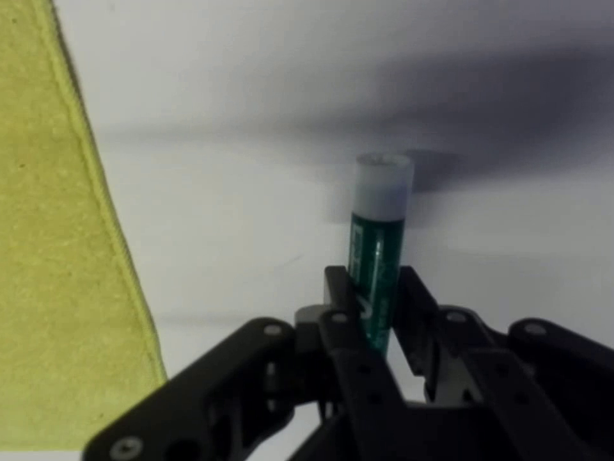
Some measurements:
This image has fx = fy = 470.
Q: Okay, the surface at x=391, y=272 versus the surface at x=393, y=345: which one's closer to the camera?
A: surface at x=391, y=272
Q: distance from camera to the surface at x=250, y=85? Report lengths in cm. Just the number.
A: 18.2
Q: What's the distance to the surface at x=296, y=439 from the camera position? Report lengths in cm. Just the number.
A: 27.7
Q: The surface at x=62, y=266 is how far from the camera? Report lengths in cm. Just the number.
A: 22.2
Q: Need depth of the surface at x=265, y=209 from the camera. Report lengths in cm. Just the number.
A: 20.7
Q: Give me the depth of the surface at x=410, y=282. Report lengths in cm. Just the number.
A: 15.5
